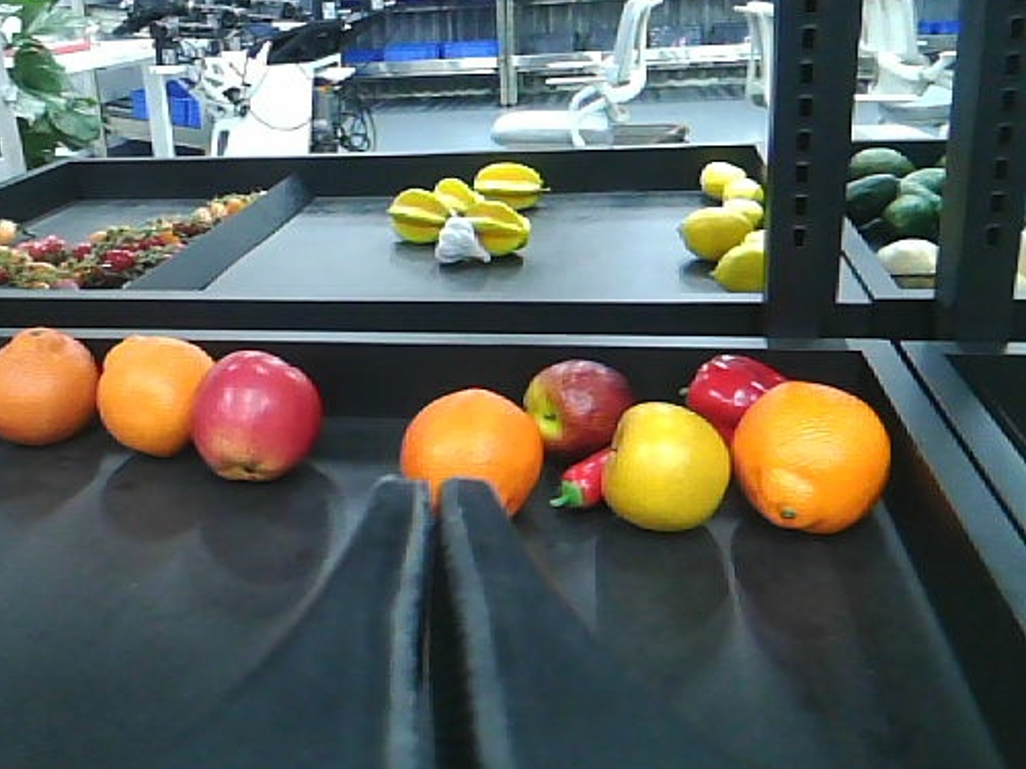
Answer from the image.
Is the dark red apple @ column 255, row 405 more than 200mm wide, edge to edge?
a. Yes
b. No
b

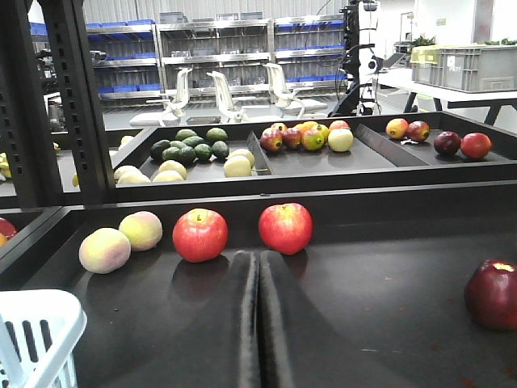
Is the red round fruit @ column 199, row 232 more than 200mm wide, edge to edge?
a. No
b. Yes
a

